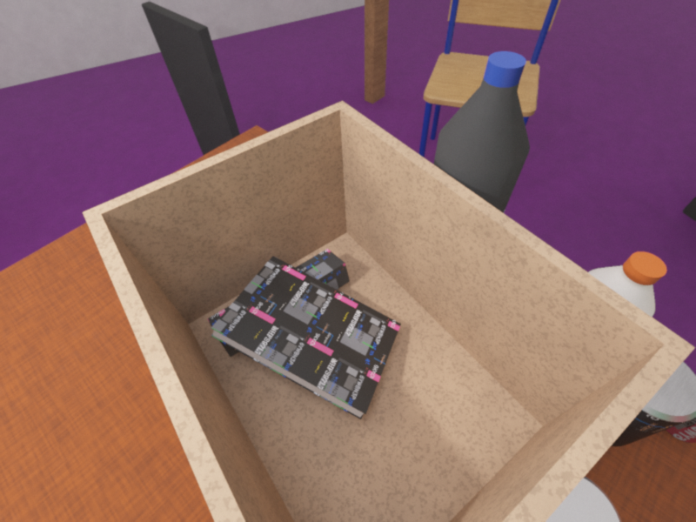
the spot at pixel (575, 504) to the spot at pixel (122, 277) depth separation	5.1 cm
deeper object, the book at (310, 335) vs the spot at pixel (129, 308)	The book at (310, 335)
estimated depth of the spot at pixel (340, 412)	44.1 cm
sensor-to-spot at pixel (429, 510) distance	38.1 cm
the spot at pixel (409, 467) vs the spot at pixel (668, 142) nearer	The spot at pixel (409, 467)
